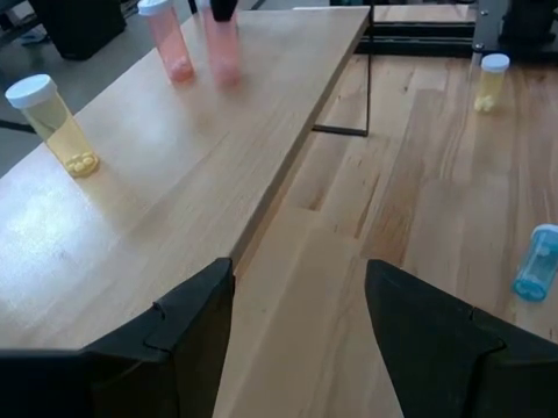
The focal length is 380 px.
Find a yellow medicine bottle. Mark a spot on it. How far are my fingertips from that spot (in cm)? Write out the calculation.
Where the fingertips would meet: pixel (307, 277), depth ≈ 11.0 cm
Yellow medicine bottle: pixel (33, 96), depth ≈ 21.0 cm
Ahead = object depth - fingertip depth = 21.0 - 11.0 = 10.0 cm
Right of the fingertips ≈ -14.5 cm
Down from the fingertips ≈ -8.4 cm
Total distance = sqrt(ahead^2 + right^2 + down^2) = sqrt(10.0^2 + (-14.5)^2 + (-8.4)^2) = 19.5 cm
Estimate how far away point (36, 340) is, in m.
0.173
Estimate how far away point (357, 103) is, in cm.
50.3
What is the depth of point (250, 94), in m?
0.285
